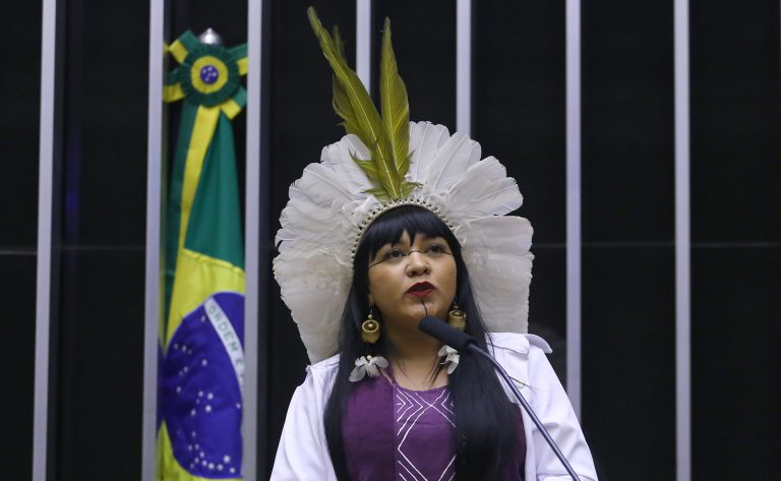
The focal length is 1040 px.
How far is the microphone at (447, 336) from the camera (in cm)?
216.6
